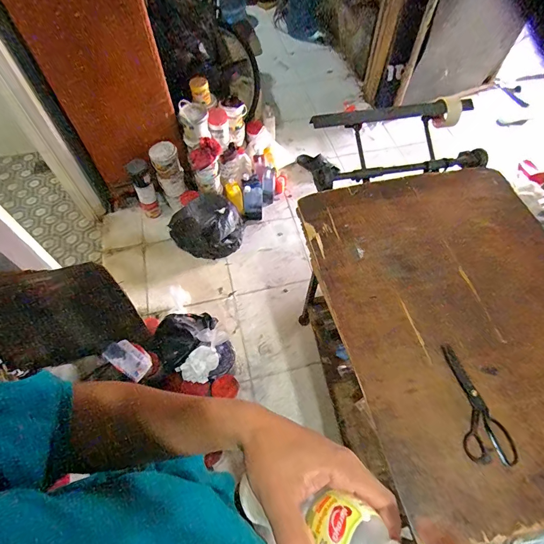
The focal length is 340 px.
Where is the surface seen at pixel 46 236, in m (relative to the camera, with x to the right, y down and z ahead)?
(-1.216, -0.190, 1.849)

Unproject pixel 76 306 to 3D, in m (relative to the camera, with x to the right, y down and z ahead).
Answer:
(-0.625, 0.111, 1.097)

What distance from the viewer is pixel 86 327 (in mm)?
1150

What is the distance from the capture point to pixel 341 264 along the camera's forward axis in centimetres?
82.1

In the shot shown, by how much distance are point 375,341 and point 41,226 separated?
1.933 metres

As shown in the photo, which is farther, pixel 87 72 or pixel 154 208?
pixel 154 208

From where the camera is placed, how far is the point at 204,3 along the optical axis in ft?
5.110

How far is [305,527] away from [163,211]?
70.99 inches

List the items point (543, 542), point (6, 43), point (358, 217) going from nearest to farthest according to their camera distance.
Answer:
point (543, 542) < point (358, 217) < point (6, 43)

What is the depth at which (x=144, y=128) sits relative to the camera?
1679mm

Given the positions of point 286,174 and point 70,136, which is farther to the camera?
point 286,174

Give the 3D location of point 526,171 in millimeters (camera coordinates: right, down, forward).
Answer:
(1516, -597, 2043)

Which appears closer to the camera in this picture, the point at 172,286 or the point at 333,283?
the point at 333,283

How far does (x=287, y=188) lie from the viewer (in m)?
1.989

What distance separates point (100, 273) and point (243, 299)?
71.1cm

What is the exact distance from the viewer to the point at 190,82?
5.510 ft

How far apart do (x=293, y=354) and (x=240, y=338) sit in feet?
0.828

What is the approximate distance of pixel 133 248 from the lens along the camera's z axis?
1.824m

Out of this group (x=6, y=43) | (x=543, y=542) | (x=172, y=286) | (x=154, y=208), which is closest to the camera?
(x=543, y=542)

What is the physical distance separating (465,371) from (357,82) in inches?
93.59

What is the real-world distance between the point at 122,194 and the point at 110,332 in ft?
3.015

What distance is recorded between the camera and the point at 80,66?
1.171m

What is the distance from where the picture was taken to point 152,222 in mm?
1859
